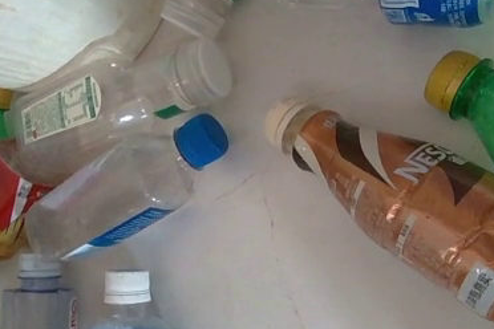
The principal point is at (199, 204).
camera frame is x right, y down, z forward. where is the brown bottle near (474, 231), in metres?
(0.115, 0.011, 0.217)

